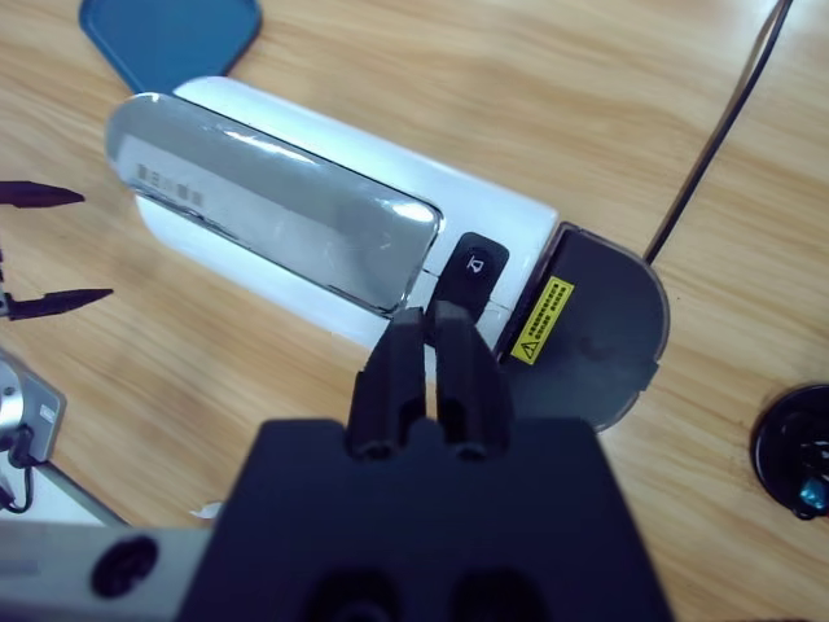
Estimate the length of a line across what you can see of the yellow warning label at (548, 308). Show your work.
Physical size ≈ 4.6 cm
Edge pixels: (521, 360), (563, 280)
Size in the image = √((563 - 521)² + (360 - 280)²) = 90 px
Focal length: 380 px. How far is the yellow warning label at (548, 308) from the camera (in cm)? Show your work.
Distance from the camera = focal length × physical size / size in the image = 380 × 4.6 / 90 = 19.4 cm
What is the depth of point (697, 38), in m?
0.324
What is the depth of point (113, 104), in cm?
45.4
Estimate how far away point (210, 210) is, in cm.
17.5
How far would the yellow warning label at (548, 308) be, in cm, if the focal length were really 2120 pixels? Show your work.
Distance from the camera = focal length × physical size / size in the image = 2120 × 4.6 / 90 = 108.4 cm
